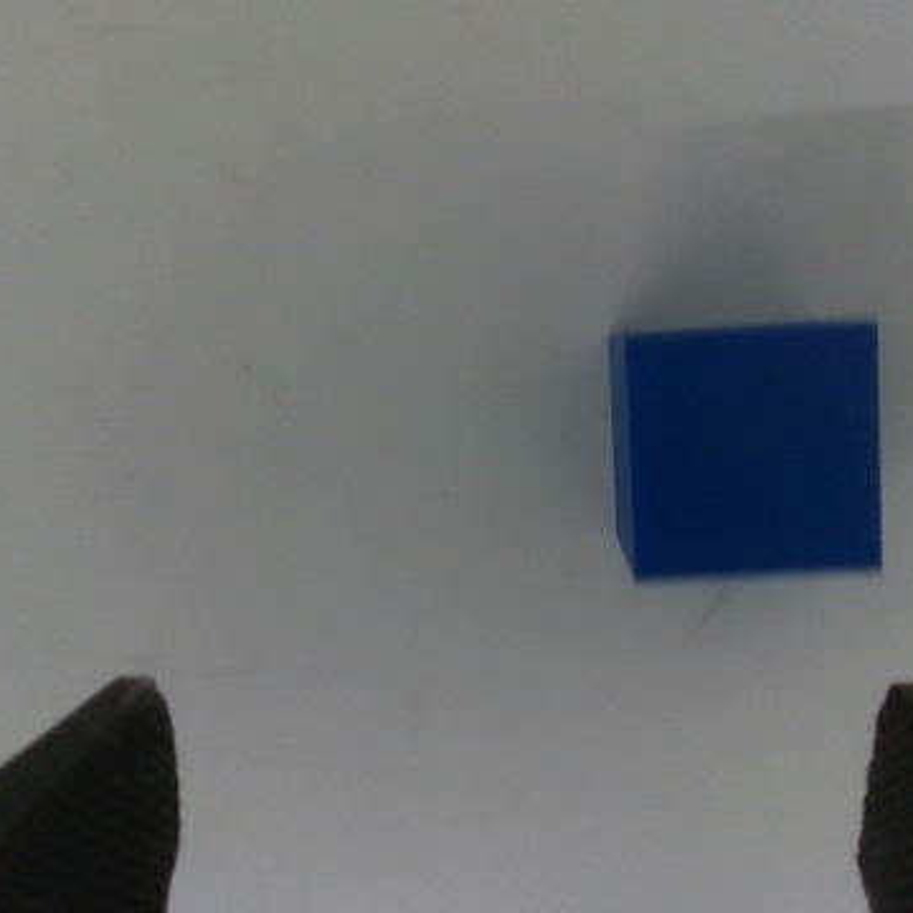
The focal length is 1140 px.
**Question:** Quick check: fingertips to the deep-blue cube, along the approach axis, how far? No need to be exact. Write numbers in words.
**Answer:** Twelve centimetres

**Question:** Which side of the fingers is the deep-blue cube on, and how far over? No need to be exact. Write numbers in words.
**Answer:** Five centimetres to the right

